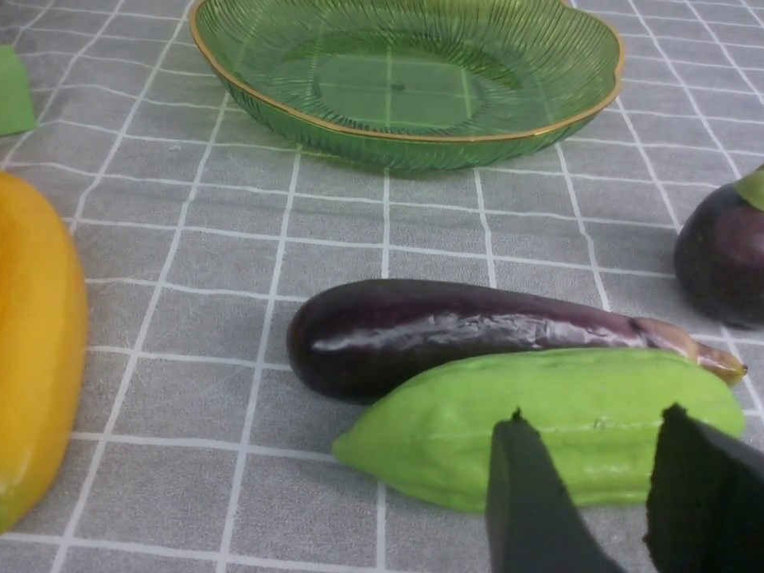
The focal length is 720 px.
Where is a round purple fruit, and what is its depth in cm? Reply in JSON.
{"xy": [750, 255], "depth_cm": 28.2}
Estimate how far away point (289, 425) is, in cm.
26.1
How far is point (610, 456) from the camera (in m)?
0.215
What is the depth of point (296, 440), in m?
0.257
